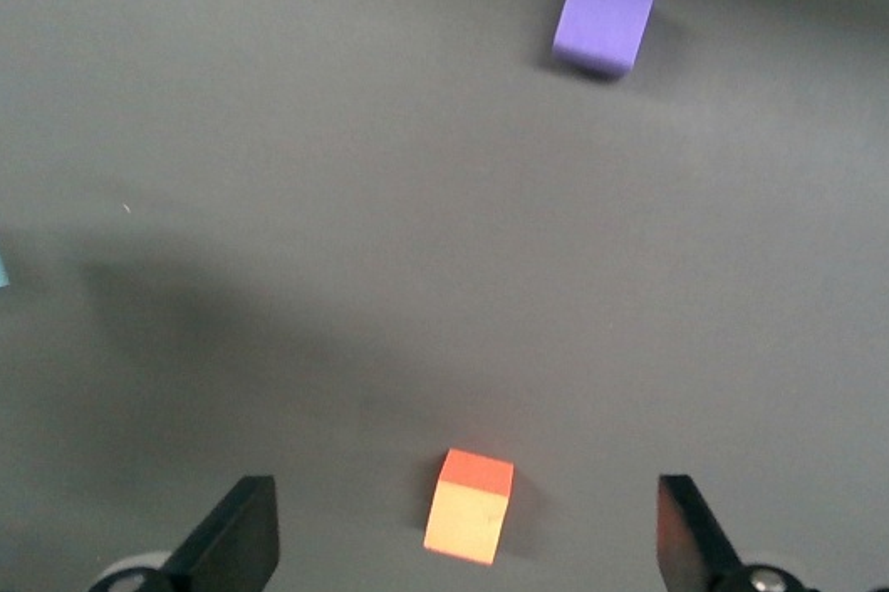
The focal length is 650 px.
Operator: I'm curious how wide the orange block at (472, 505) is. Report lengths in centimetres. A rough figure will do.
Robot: That'd be about 6 centimetres.
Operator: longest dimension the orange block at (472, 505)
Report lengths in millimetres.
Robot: About 89 millimetres, I think.
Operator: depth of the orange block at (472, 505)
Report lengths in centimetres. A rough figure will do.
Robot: 53 centimetres, roughly.
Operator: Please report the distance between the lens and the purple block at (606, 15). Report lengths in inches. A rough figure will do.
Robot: That's 18 inches.
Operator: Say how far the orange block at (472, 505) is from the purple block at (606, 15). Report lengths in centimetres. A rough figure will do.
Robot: Roughly 40 centimetres in a straight line.
